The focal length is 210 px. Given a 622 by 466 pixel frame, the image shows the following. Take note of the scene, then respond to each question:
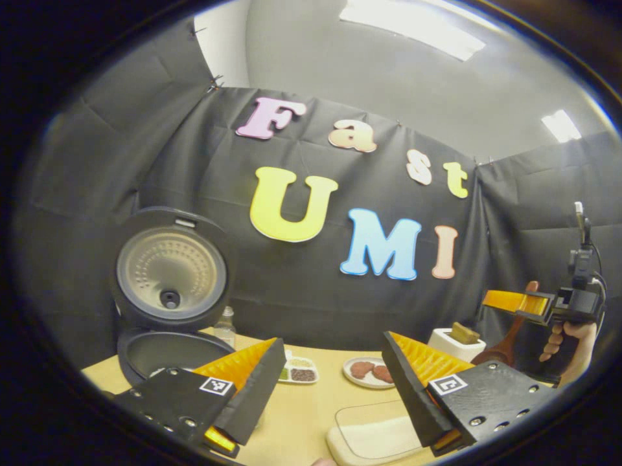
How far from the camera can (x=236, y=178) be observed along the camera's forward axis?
85.6 centimetres

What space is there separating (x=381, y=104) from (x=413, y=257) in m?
1.244

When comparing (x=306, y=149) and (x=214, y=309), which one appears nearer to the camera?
(x=214, y=309)

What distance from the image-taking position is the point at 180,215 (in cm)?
29.0

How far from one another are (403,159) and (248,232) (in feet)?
2.873

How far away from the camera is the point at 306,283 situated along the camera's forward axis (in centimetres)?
82.9

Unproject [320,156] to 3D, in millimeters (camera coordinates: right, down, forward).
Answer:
(38, -425, 947)

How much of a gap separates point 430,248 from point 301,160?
0.797m

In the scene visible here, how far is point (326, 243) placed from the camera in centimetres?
86.8

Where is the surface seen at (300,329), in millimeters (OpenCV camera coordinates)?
(-53, 467, 794)

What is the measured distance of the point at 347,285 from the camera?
0.845 metres

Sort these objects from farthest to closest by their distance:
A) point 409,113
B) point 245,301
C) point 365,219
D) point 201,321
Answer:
point 409,113 > point 365,219 > point 245,301 > point 201,321

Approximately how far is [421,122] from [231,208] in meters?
1.425

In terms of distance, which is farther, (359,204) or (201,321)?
(359,204)

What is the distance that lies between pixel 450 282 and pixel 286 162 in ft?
3.517

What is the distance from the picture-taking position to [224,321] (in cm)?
50.7

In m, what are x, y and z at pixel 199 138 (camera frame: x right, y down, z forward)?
(-0.589, -0.546, 0.846)

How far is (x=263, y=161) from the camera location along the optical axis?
0.899 meters

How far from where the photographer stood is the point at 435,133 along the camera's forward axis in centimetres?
114.9

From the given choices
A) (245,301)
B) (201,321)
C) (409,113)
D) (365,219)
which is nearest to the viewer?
(201,321)

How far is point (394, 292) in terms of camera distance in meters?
0.849

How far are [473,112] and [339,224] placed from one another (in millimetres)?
1565
